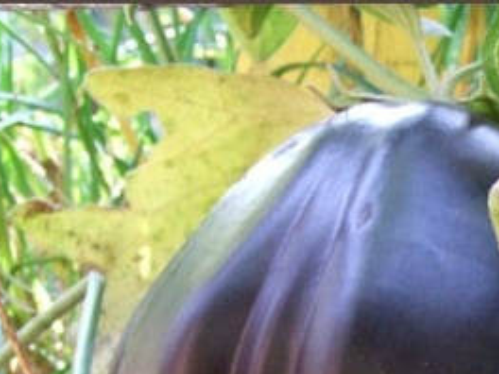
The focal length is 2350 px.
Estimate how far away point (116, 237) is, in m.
0.770
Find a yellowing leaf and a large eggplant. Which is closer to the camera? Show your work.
Yellowing leaf: pixel (171, 170), depth ≈ 75.9 cm
Large eggplant: pixel (375, 363), depth ≈ 59.7 cm
Depths: 59.7 < 75.9
Answer: large eggplant
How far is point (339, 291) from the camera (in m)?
0.608
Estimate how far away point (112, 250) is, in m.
0.771
